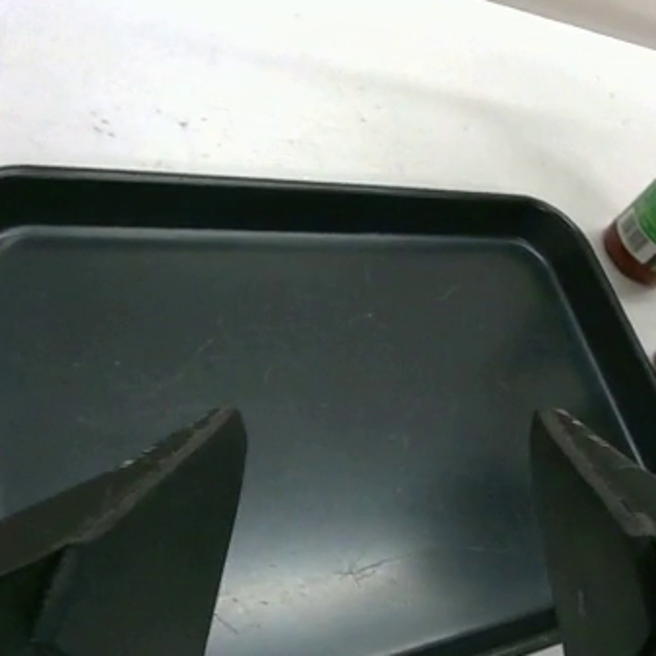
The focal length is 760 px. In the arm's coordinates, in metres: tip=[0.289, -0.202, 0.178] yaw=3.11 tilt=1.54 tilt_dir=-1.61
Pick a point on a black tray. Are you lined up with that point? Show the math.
Black tray: pixel (290, 371)
Where the gripper would land if lowered straight down: (189, 646)
Gap right in the image ≈ 0.023 m
Gap up in the image ≈ 0.123 m
Image right, in the arm's axes = (cos(yaw), sin(yaw)) = (cos(3.11), sin(3.11)) = (-1.000, 0.032)
Image up, in the arm's axes = (-sin(yaw), cos(yaw)) = (-0.032, -1.000)
Move = gap right * image right + gap up * image up = 0.023 * (-1.000, 0.032) + 0.123 * (-0.032, -1.000) = (-0.027, -0.122) m
New position = tip + move = (0.289, -0.202) + (-0.027, -0.122) = (0.262, -0.324) m
Distance to move = sqrt((-0.027)^2 + (-0.122)^2) = 0.125 m
Lined up (within 0.02 m)? 0.125 >= 0.02, so no
